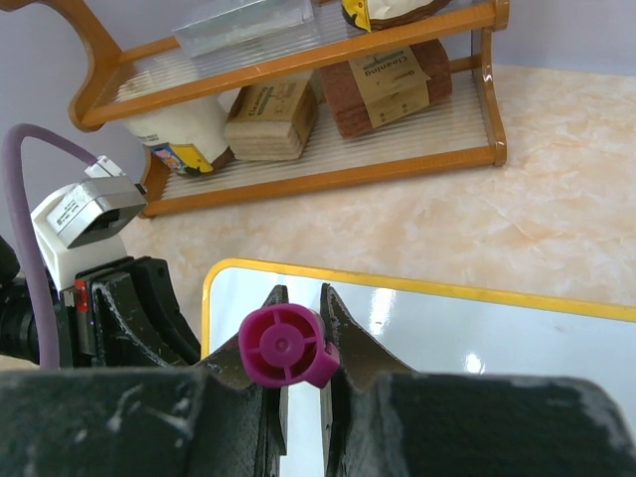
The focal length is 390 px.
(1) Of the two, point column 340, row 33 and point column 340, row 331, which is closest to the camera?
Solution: point column 340, row 331
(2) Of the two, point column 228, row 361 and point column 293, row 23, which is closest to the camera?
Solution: point column 228, row 361
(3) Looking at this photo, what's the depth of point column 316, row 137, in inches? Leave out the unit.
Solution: 21.4
